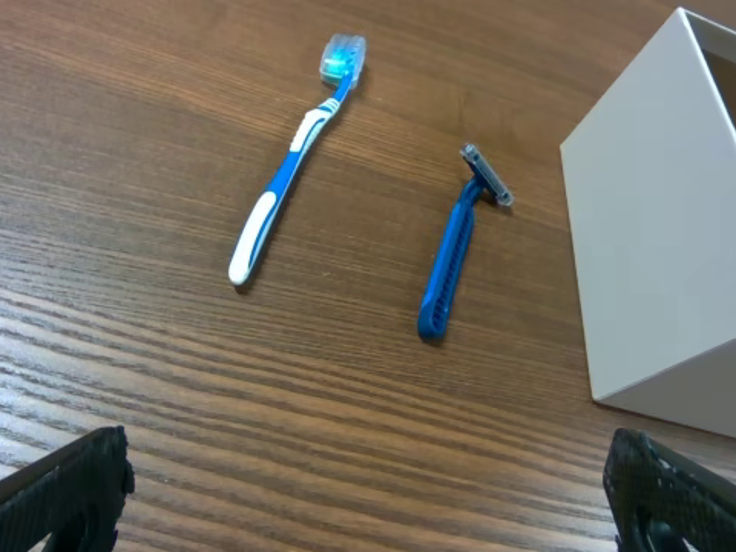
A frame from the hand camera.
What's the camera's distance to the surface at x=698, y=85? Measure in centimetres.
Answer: 22.4 centimetres
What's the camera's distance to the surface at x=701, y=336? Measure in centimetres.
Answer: 18.7 centimetres
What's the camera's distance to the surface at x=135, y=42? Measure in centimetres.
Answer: 27.2 centimetres
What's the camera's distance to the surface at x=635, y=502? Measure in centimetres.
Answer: 8.5 centimetres
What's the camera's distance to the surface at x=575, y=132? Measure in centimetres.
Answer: 32.1 centimetres
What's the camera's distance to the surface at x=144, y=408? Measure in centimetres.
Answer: 18.0 centimetres
